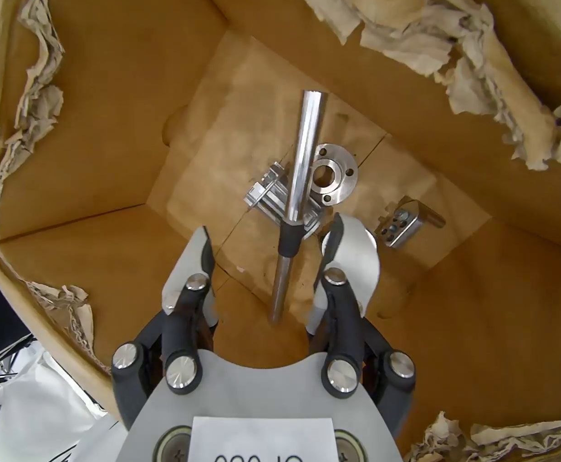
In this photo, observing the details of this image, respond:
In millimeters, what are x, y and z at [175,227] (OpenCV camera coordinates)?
(-126, -5, 255)

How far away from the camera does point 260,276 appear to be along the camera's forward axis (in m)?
0.250

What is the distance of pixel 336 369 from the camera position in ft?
0.204

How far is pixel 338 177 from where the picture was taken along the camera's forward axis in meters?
0.188

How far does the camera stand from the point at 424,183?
0.609 feet

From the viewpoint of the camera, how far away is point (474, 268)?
6.69 inches

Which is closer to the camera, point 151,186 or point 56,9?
point 56,9

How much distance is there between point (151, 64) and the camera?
150mm

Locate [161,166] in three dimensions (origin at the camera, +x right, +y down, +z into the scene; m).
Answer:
(-0.134, -0.072, 0.236)

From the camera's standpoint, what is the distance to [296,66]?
177mm

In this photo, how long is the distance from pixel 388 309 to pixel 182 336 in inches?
8.59

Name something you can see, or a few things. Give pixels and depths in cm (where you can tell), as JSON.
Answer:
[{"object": "rod", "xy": [305, 150]}, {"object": "slotted block", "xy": [268, 196], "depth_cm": 18.2}, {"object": "flange", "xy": [336, 172], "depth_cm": 18.7}]

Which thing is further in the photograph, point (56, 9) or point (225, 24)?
point (225, 24)

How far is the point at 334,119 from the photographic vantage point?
0.186 m

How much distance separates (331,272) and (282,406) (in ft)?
0.157

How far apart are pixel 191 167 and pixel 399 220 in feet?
0.687

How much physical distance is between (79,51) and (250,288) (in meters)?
0.241
